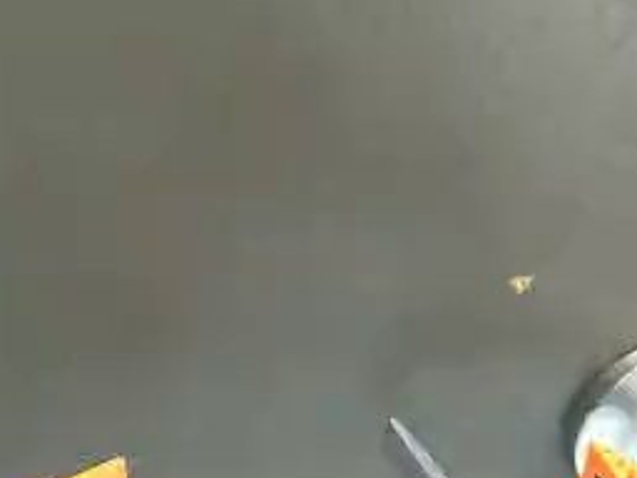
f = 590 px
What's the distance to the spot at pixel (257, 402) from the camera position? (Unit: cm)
roughly 21.8 cm
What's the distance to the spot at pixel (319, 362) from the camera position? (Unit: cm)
roughly 21.2 cm
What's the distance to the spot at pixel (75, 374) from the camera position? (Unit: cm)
roughly 21.1 cm
